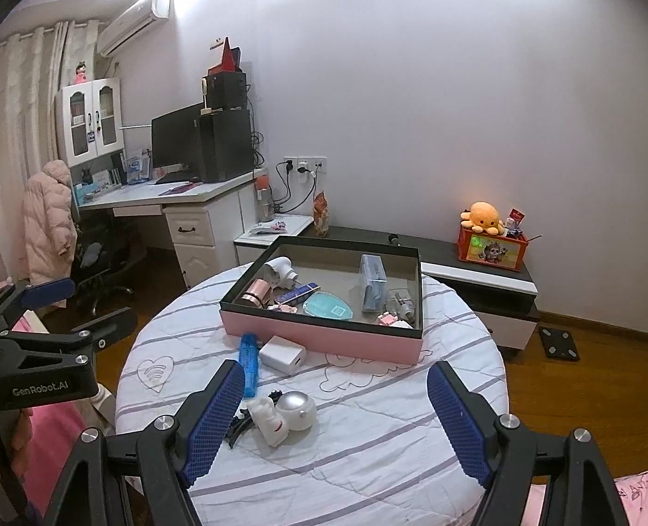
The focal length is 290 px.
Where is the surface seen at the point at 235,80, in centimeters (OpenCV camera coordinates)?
(-45.9, -95.8, 121.4)

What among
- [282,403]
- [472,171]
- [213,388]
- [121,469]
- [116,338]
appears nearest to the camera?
[121,469]

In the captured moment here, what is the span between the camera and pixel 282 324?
1.206ft

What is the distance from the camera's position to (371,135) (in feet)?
4.343

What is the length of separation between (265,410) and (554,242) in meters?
1.636

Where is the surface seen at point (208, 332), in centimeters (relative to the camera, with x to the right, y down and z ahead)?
(-18.0, 10.4, 40.9)

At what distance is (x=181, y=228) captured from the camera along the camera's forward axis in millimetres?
1283

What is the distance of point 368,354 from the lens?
1.160 ft

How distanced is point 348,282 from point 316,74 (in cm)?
125.7

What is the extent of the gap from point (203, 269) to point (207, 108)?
0.826 m

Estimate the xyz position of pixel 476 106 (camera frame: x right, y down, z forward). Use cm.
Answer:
(70.8, -76.8, 107.0)

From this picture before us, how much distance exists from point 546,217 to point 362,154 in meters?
1.038

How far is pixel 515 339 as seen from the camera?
1102 millimetres

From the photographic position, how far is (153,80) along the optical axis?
5.043ft

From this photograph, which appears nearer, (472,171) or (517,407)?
(517,407)

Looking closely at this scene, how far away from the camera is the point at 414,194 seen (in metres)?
1.388

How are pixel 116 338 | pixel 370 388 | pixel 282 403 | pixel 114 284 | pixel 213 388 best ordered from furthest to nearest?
pixel 114 284 > pixel 370 388 > pixel 282 403 > pixel 116 338 > pixel 213 388

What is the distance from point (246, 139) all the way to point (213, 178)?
28.8 cm

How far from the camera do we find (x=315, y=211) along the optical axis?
1.418 meters

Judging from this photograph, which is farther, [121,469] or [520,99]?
[520,99]

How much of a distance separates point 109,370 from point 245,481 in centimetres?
148.0

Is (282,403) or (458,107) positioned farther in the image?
(458,107)

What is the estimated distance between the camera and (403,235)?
147.3 cm
